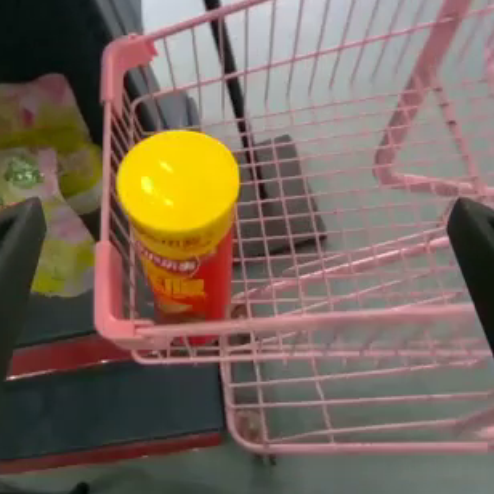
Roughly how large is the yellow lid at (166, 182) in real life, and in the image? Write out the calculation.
Actual size ~ 6.7 cm
Edge pixels: (117, 189), (238, 174)
Size in the image = sqrt((238 - 117)**2 + (189 - 174)**2) = 122 px
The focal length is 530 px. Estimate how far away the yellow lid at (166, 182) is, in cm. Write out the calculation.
Distance from the camera = focal length * actual size / size in the image = 530 * 6.7 / 122 = 29.1 cm
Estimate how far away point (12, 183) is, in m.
0.505
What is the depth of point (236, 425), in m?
0.911
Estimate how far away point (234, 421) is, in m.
0.914
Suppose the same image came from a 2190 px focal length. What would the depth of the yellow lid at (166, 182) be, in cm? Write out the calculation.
Distance from the camera = focal length * actual size / size in the image = 2190 * 6.7 / 122 = 120.3 cm
